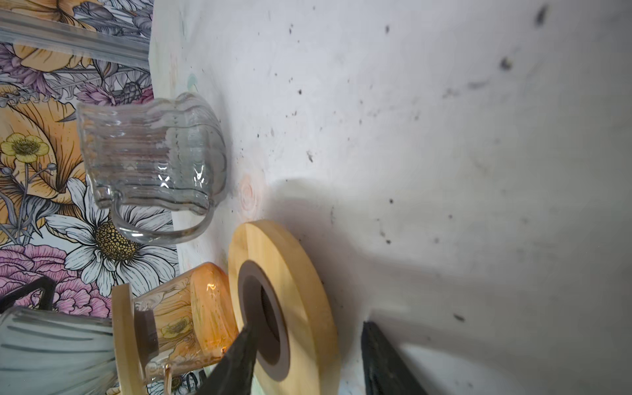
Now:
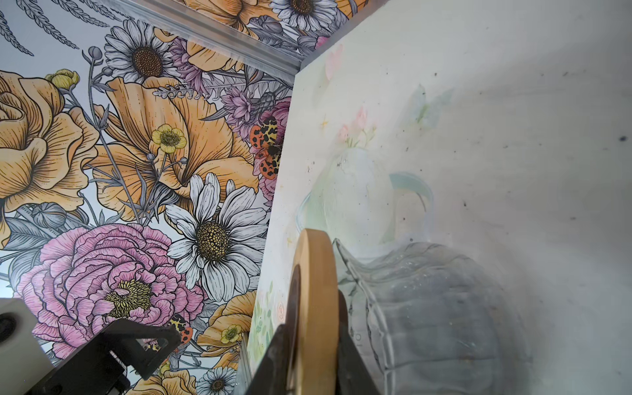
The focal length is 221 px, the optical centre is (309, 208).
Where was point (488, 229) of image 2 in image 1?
[209, 73]
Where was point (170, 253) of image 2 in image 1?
[68, 265]
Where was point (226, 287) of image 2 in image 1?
[149, 282]
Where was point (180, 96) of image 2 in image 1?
[23, 102]
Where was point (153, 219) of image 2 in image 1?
[34, 235]
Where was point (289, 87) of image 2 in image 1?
[149, 73]
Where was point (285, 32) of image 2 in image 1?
[116, 16]
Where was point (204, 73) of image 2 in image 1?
[46, 74]
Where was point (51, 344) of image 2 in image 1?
out of view
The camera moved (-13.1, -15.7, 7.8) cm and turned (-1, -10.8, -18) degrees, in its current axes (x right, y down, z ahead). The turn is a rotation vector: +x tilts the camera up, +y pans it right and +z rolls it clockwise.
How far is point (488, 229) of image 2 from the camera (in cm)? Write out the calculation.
Same point in image 1: (209, 73)
Lens distortion: small, but non-square pixels can throw off triangulation
Depth ≈ 14.6 cm
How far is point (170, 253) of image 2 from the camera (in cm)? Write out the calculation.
Same point in image 1: (68, 265)
Lens distortion: small
Corrected for the turn = (68, 265) rotated by (1, 10.8, 18) degrees = (140, 193)
Disparity in y = 193 − 253 = -60 px
Pixels from centre = 193 − 208 = -15 px
Depth = (focal length × move down − pixels from centre × move ahead) ÷ disparity = (221 × (-15.7) − (-15) × 7.8) ÷ (-60) = (-3469.7 − (-117)) ÷ (-60) = -3352.7 ÷ (-60) = 55.9 cm
